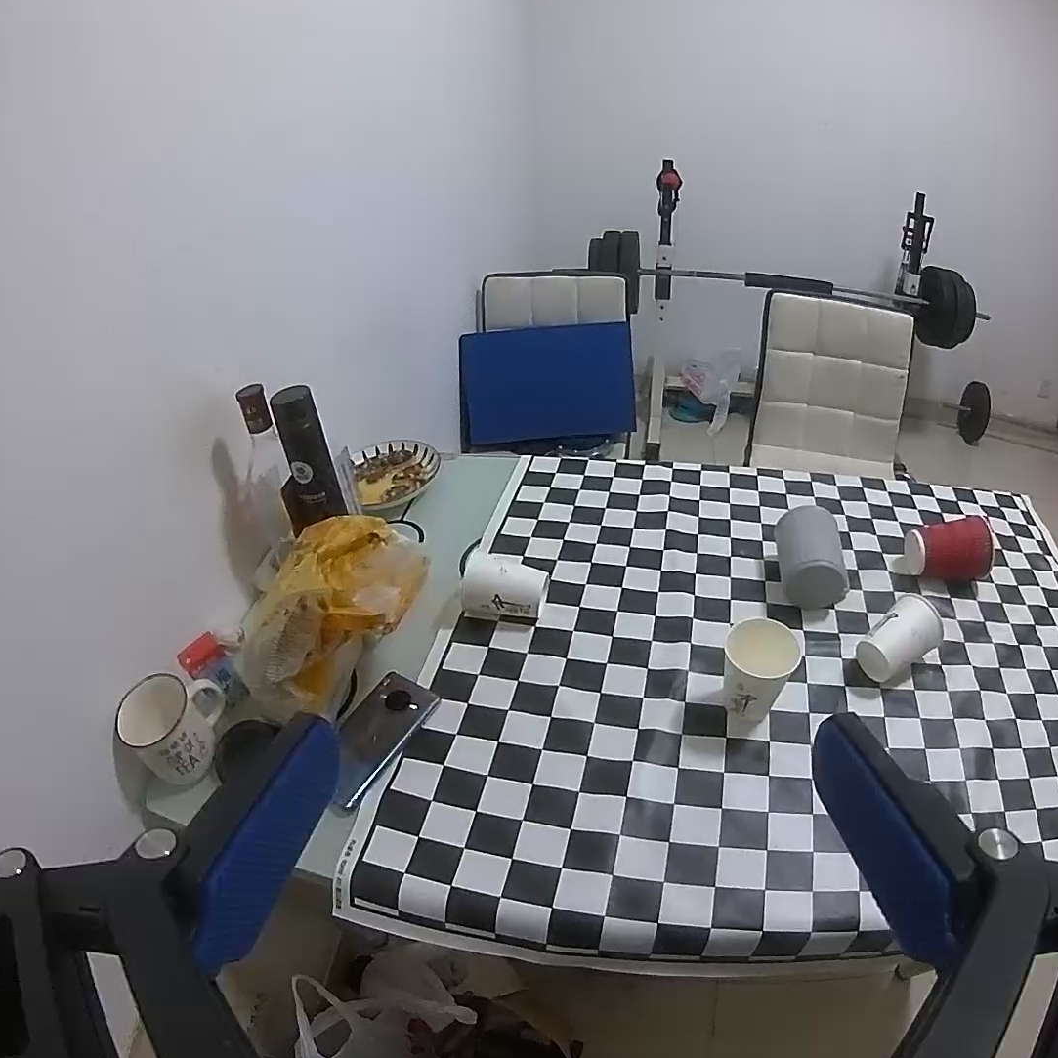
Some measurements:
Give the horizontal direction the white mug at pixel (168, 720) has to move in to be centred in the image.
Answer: right
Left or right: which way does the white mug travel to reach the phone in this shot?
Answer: right
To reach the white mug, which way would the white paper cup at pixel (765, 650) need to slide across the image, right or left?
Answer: left
